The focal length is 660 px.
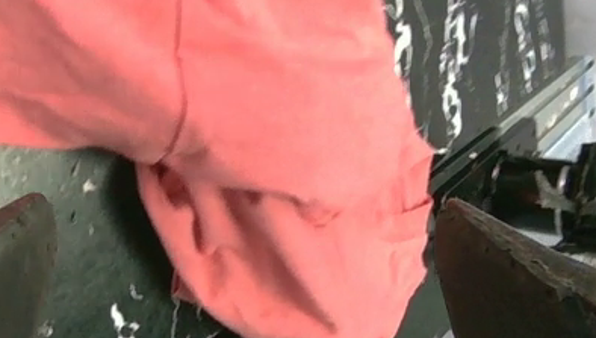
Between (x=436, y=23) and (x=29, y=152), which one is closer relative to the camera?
(x=29, y=152)

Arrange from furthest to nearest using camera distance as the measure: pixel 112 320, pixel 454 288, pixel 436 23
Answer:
pixel 436 23
pixel 112 320
pixel 454 288

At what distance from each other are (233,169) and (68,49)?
71mm

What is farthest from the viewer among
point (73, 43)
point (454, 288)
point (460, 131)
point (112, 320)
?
point (460, 131)

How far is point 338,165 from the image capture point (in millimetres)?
275

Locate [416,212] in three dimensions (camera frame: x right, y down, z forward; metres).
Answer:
(0.080, 0.029, 0.455)

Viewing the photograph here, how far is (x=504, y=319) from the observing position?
114 mm

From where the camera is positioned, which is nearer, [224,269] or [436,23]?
[224,269]

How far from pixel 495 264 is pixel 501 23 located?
0.49 metres

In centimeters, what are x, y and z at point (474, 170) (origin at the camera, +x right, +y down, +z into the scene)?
(14.0, 0.0, 53.5)

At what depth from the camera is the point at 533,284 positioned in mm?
103

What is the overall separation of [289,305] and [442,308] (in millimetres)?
254

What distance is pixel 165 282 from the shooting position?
0.29 meters

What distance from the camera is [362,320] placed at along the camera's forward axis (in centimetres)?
34.4

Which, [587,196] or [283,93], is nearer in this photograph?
[283,93]

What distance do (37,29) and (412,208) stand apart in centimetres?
30.6

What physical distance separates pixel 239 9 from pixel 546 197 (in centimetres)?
36.7

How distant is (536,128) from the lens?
2.121 ft

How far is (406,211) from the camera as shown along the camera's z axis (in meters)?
0.45

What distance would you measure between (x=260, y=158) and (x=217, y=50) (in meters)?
0.04

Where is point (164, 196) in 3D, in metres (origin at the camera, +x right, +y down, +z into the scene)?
(-0.054, 0.011, 0.262)

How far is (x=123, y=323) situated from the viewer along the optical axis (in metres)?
0.28

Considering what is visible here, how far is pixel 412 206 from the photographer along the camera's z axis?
45.7cm
